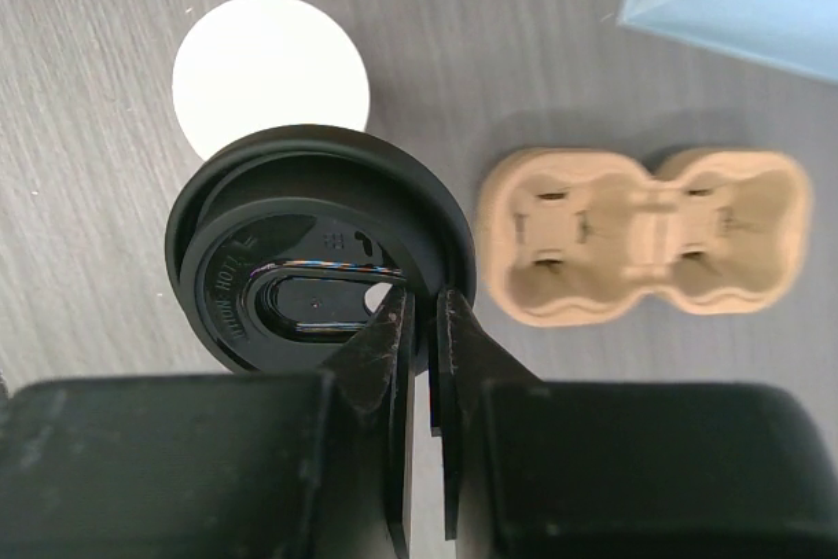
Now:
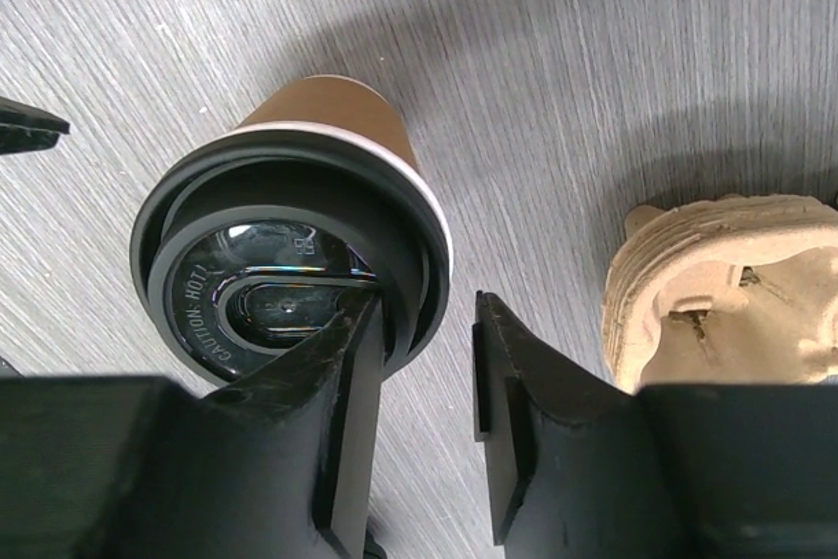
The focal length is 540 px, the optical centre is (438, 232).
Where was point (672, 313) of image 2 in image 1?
[536, 261]
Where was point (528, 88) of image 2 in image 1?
[426, 82]
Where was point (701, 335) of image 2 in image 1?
[555, 273]
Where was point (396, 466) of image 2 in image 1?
hidden
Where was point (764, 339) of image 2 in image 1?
[602, 277]
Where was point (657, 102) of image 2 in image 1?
[511, 102]
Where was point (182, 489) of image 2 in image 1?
on the gripper
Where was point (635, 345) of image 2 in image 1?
[499, 240]
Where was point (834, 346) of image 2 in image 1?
[646, 270]
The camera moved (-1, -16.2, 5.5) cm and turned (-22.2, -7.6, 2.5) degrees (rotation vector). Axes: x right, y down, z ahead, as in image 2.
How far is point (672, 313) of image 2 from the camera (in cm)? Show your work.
Same point in image 1: (536, 261)
Lens distortion: small
Corrected for the turn = (536, 261) rotated by (22.2, 7.6, -2.5) degrees = (618, 35)
Parallax in y = 35 - 313 = -278 px
Pixels from centre = 35 - 232 = -197 px
Depth = (focal length * move down - pixels from centre * move ahead) / parallax = (540 * (-16.2) - (-197) * 5.5) / (-278) = (-8748 - (-1083.5)) / (-278) = -7664.5 / (-278) = 27.6 cm
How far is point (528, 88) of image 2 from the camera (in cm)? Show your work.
Same point in image 1: (426, 82)
Lens distortion: small
Corrected for the turn = (426, 82) rotated by (22.2, 7.6, -2.5) degrees = (491, -189)
Parallax in y = -189 - 88 = -277 px
Pixels from centre = -189 - 232 = -421 px
Depth = (focal length * move down - pixels from centre * move ahead) / parallax = (540 * (-16.2) - (-421) * 5.5) / (-277) = (-8748 - (-2315.5)) / (-277) = -6432.5 / (-277) = 23.2 cm
